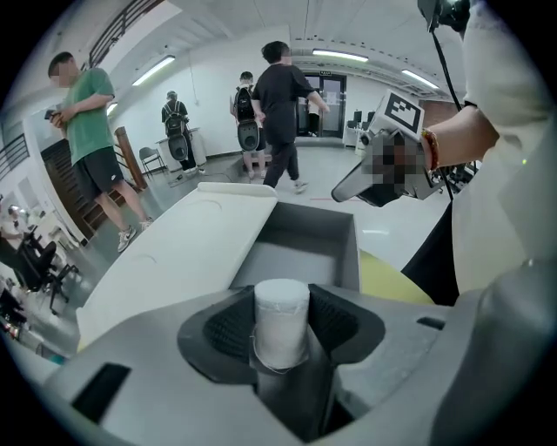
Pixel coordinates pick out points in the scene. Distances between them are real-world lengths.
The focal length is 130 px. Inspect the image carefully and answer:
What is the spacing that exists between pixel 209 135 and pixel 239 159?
102.0 centimetres

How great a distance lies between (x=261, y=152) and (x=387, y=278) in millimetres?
2216

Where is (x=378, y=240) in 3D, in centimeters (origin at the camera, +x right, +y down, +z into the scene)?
(96.9, 20.5, 114.4)

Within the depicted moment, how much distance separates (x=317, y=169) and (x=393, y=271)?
261.1cm

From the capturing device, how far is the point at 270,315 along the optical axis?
0.076 metres

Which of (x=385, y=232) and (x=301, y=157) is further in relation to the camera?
(x=301, y=157)

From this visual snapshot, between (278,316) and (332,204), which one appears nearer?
(278,316)

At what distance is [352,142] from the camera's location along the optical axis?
3880 mm

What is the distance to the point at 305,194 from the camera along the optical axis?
1.757 meters

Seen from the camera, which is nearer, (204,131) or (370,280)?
(370,280)

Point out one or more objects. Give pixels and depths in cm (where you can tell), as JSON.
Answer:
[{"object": "open grey box", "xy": [305, 233]}, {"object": "small cylinder", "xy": [281, 314], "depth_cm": 7.5}]

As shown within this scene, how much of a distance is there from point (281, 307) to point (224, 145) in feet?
10.491

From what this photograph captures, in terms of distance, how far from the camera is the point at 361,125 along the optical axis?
316.5cm

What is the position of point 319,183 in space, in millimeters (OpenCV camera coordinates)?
(607, -586, 1999)

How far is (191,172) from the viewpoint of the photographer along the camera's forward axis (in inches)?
82.79

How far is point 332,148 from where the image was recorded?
12.701 feet

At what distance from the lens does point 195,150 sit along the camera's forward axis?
222.5 centimetres

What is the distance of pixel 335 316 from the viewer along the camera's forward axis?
68mm
